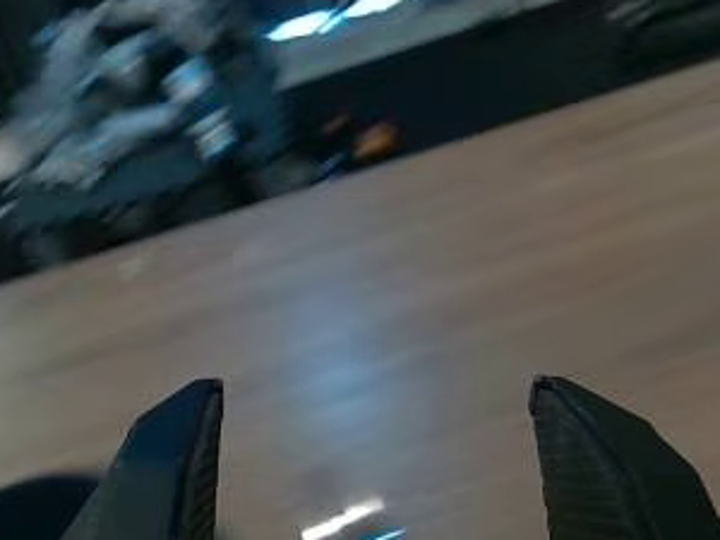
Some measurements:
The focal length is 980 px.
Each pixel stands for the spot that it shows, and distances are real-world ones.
So how far is the spot at pixel 260,320 from the spot at pixel 315,301?
About 29 mm.
So how far is the spot at pixel 589,522 from the spot at pixel 298,308?
About 401 mm.
So how far is the spot at pixel 414,260 from the spot at pixel 618,459?
About 408 mm.
